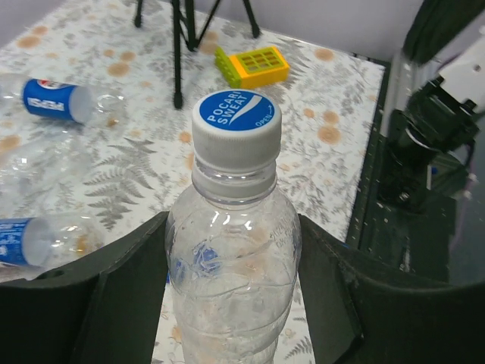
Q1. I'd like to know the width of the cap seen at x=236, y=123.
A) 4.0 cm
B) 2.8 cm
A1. B

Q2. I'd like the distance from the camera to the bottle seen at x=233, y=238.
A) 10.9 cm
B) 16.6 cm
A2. A

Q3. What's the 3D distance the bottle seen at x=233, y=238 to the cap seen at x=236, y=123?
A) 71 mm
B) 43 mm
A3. B

